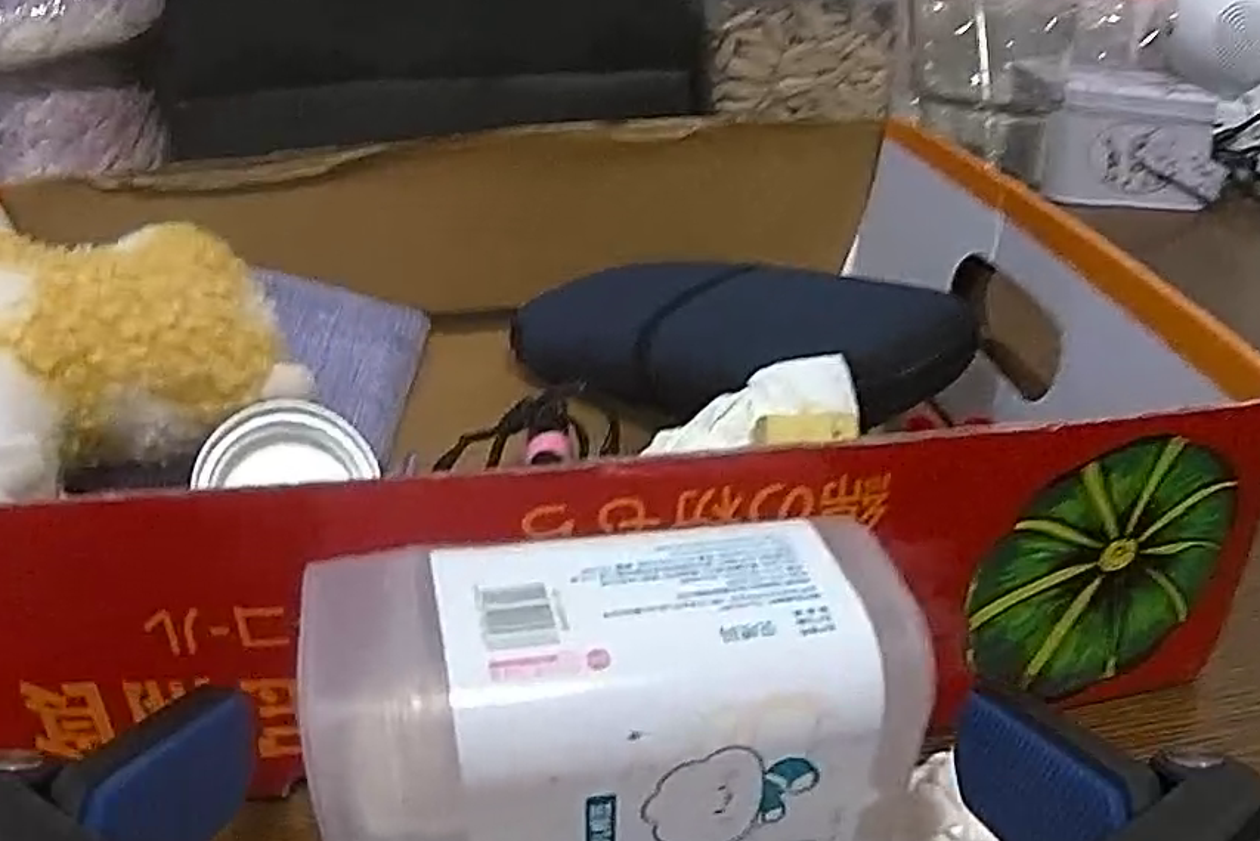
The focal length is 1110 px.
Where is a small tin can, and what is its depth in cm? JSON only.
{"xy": [287, 448], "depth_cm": 23.9}
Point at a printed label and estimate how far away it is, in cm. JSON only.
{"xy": [616, 748], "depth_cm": 13.2}
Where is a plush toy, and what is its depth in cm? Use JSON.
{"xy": [55, 356], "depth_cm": 22.4}
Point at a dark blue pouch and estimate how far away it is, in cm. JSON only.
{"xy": [734, 327], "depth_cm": 28.9}
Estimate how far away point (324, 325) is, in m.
0.347
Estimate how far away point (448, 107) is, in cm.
52.3
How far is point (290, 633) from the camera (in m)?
0.172
